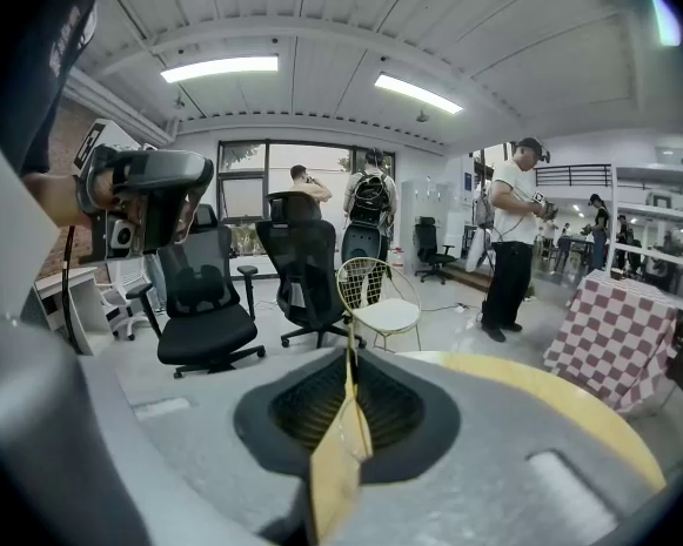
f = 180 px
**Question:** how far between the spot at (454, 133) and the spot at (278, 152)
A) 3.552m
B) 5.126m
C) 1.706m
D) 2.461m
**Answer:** A

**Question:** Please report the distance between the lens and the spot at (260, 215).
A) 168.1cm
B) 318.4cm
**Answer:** B

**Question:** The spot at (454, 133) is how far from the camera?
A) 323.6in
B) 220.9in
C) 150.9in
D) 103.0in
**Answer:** D

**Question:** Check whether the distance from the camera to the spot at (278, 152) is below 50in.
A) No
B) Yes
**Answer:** A

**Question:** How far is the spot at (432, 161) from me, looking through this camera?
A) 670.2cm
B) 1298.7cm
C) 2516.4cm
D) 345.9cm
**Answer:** D

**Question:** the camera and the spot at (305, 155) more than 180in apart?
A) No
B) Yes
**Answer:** A

